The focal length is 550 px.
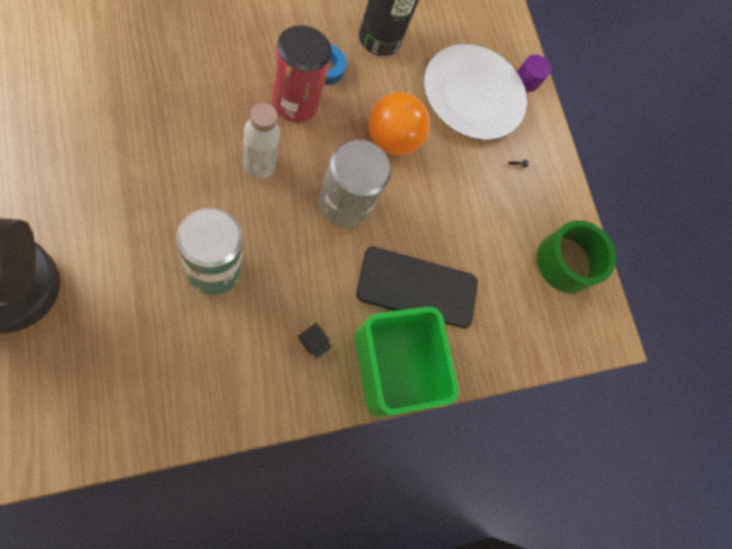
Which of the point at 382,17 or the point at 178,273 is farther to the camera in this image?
the point at 382,17

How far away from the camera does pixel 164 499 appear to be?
1260mm

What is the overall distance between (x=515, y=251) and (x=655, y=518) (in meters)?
1.155

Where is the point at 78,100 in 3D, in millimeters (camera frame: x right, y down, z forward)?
(-370, -224, 713)

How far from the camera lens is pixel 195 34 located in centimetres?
77.8

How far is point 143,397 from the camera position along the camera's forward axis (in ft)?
2.061

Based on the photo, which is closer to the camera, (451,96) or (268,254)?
(268,254)

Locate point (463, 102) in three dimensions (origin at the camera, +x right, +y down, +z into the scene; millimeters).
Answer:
(149, -262, 844)

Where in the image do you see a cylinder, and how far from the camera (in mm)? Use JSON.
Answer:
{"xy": [534, 72], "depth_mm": 851}

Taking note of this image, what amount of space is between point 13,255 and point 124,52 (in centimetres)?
35.7

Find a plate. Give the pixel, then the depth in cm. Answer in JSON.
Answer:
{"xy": [475, 92], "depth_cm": 85.4}

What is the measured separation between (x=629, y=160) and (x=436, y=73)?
128.2cm

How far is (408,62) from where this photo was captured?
2.780 ft

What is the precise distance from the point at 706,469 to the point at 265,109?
1627mm

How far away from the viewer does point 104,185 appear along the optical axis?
27.09 inches

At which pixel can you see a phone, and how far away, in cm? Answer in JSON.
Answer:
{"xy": [416, 286], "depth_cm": 73.4}

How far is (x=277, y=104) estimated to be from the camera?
0.748 meters

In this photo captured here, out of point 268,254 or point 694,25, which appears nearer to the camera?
point 268,254

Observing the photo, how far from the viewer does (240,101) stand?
30.09 inches

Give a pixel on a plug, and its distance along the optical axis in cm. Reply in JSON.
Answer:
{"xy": [315, 340], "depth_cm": 67.5}

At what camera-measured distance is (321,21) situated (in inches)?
32.82
